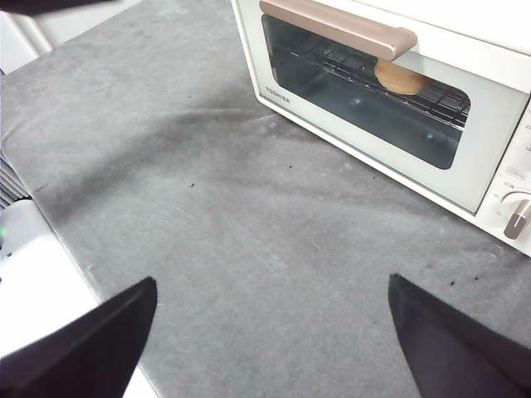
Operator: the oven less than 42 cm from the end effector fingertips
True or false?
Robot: true
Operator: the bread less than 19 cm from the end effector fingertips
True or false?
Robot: false
